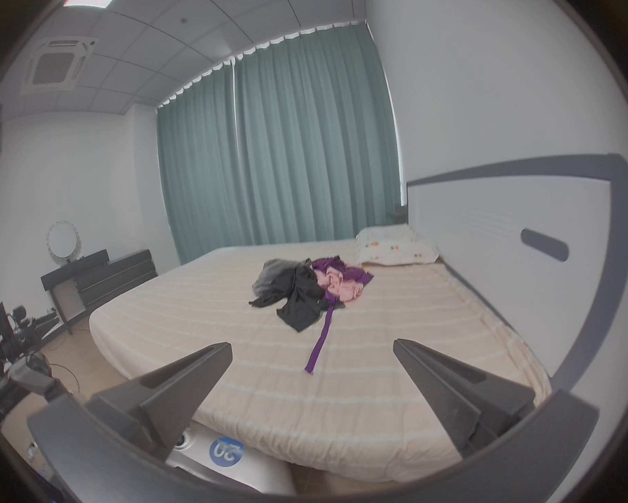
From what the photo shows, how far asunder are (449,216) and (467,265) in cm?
25.7

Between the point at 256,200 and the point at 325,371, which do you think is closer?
the point at 325,371

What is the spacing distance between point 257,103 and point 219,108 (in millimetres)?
568

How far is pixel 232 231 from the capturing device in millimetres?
2175

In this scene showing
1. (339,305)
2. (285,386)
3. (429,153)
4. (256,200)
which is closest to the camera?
(285,386)

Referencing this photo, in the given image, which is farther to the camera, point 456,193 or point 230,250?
point 230,250

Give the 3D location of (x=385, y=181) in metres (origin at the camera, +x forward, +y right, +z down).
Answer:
(1.664, 0.720, -0.707)

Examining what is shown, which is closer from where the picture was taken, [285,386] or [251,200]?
[285,386]

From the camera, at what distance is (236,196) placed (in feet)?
6.611

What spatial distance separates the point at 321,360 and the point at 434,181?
0.996m

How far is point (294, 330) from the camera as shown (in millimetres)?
515

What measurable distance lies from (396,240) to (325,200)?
104.0 centimetres

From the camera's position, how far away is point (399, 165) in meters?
1.547

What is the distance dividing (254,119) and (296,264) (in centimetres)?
188.3

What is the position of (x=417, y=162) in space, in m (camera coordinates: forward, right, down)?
(1.056, 0.720, -0.617)

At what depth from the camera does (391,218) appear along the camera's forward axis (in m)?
1.741

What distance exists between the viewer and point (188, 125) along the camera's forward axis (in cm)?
185.0

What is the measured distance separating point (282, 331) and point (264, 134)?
6.610 ft

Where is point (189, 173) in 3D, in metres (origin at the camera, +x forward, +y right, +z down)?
(2.057, -1.741, -1.112)

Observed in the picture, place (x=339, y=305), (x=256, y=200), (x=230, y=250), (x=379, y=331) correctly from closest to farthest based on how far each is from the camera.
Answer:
(x=379, y=331) → (x=339, y=305) → (x=230, y=250) → (x=256, y=200)

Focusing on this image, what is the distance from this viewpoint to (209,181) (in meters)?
2.032

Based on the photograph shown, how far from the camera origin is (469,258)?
0.543 m

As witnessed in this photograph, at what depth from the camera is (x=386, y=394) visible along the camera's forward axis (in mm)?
277
